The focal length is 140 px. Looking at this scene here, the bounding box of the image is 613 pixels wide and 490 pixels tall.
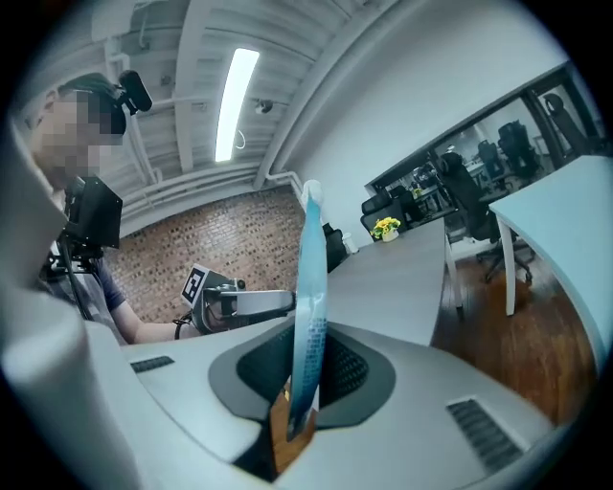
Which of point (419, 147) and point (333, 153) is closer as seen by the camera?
point (419, 147)

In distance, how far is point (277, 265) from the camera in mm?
2318

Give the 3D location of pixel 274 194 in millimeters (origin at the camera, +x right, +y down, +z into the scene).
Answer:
(-604, -932, 2705)

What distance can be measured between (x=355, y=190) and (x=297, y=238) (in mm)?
1315

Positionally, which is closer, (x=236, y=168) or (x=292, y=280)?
(x=236, y=168)

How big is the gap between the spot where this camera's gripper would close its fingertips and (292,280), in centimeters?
234.8

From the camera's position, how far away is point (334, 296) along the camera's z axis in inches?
27.72

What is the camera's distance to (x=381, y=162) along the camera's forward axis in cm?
155.3

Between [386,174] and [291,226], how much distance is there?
70.90 inches

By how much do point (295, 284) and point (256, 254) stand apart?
0.83m

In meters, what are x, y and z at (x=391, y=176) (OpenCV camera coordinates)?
(1.200, -0.922, 1.742)

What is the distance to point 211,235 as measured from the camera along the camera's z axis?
1.91 metres

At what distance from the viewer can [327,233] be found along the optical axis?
213.0 cm

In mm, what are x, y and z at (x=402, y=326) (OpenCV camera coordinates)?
(250, 217, 298)

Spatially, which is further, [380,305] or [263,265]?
[263,265]

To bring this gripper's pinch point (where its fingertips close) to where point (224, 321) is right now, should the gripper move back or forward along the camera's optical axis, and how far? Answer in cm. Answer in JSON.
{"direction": "forward", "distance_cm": 7.5}

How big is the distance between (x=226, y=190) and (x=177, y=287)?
1.68 m

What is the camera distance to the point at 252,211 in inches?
93.08

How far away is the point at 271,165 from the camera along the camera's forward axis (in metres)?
2.07

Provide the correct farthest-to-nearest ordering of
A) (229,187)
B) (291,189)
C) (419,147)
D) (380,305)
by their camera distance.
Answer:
(291,189) > (229,187) > (419,147) > (380,305)

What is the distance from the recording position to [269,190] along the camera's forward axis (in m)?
2.68

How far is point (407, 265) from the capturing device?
56.2cm

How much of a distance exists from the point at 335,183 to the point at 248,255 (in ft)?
5.81

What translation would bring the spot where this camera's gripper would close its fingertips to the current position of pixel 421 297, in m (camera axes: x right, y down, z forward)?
(0.355, 0.111, 0.241)

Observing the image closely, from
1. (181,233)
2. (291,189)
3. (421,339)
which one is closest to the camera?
(421,339)

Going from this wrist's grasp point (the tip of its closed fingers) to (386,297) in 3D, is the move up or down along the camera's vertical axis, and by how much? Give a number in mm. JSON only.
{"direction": "down", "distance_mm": 143}

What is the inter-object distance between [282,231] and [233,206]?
36.97 inches
